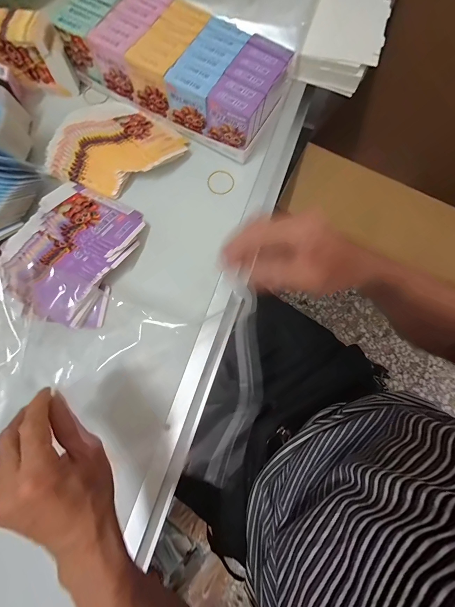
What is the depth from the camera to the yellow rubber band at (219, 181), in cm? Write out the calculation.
Edges: (207, 182), (234, 182)
True span across the line of sight ≈ 4.5 cm
Apparent span = 234 - 207 = 27 px
Focal length ≈ 270 px
Distance = focal length * true span / apparent span = 270 * 4.5 / 27 = 45.0 cm
